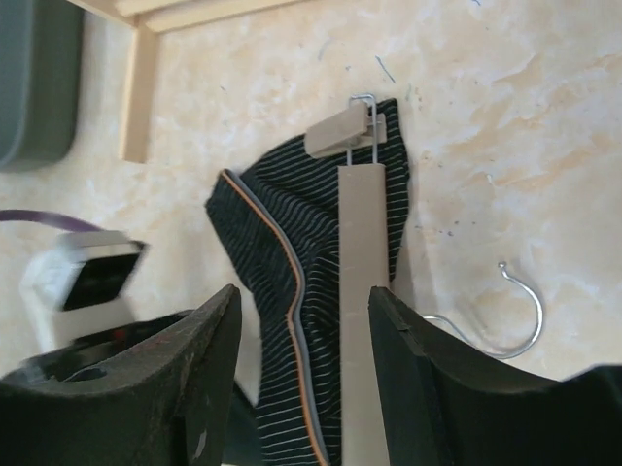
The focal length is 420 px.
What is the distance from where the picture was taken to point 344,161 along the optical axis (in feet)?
0.931

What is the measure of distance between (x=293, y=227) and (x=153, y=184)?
7.27 inches

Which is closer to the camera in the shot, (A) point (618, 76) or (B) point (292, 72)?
(A) point (618, 76)

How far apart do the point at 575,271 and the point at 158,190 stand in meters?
0.351

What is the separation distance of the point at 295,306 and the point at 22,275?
0.469 m

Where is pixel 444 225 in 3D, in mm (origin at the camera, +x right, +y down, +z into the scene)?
(82, -4, 257)

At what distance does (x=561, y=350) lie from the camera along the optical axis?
21.9 cm

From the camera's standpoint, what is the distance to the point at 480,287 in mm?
243

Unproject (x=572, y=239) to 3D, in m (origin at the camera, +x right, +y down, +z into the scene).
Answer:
(0.139, 0.003, 0.218)

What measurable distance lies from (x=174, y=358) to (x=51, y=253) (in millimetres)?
194

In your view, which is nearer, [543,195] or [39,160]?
[543,195]

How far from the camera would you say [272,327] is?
0.307 m

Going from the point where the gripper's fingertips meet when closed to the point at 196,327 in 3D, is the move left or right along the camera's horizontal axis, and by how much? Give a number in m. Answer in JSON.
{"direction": "left", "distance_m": 0.027}

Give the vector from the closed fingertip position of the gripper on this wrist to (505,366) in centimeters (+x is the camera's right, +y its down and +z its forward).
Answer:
(3.8, 0.4, -6.9)

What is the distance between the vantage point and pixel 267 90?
0.339m

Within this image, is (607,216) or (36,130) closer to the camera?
(607,216)

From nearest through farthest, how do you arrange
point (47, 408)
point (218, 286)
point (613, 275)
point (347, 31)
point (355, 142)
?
point (47, 408), point (613, 275), point (355, 142), point (347, 31), point (218, 286)

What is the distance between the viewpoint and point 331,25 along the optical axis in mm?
308

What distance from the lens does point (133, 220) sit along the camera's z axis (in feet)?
1.412

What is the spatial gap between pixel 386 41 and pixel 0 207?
0.605m

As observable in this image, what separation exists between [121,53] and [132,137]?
0.374 feet

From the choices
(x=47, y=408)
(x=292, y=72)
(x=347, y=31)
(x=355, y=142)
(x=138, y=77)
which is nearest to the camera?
(x=47, y=408)

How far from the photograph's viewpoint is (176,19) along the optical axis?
1.259 feet

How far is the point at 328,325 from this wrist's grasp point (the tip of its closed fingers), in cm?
12.0

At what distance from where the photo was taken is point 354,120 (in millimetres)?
267

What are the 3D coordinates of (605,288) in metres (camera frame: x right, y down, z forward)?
(0.151, 0.029, 0.209)

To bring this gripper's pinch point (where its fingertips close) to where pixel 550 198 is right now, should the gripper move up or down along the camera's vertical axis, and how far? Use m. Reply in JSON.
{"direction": "up", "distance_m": 0.040}
